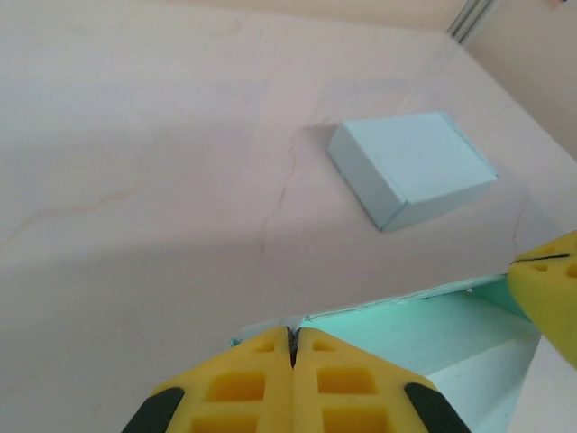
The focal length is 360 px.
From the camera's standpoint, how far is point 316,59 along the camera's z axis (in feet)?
1.54

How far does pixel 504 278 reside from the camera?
159mm

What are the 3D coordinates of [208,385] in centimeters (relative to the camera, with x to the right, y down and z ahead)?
(-1.5, 3.1, 6.4)

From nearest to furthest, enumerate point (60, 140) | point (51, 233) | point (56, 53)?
point (51, 233), point (60, 140), point (56, 53)

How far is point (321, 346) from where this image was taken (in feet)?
0.27

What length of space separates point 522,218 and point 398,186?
212mm

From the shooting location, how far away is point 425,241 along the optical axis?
0.34m

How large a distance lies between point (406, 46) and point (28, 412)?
2.142 feet

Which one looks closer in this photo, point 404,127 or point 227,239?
point 227,239

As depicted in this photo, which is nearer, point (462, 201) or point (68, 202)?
point (68, 202)

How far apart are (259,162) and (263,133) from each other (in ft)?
0.14

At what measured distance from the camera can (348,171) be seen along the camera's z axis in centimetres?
34.4

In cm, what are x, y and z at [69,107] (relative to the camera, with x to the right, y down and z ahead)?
(-18.3, -9.0, 29.3)

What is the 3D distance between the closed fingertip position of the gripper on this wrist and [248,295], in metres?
0.16

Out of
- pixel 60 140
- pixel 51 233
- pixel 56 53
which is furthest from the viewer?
pixel 56 53

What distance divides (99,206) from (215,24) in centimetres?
29.8

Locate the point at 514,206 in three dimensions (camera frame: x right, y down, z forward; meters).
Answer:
(0.271, -0.012, 0.422)

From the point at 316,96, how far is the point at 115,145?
0.23 meters

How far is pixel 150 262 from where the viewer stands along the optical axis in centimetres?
24.1

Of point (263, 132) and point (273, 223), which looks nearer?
point (273, 223)

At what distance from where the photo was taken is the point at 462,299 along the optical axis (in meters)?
0.16

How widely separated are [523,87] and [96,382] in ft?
2.59

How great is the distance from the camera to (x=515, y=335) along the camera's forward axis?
0.15m

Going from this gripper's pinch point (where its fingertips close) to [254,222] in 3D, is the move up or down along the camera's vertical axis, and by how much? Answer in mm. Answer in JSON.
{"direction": "up", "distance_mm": 30}

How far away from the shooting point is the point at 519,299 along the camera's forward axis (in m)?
0.15

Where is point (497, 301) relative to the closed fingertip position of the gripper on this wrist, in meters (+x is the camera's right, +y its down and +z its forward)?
(0.096, 0.005, 0.071)

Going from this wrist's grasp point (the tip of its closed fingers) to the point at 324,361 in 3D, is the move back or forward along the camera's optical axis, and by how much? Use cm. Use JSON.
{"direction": "back", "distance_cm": 2.1}
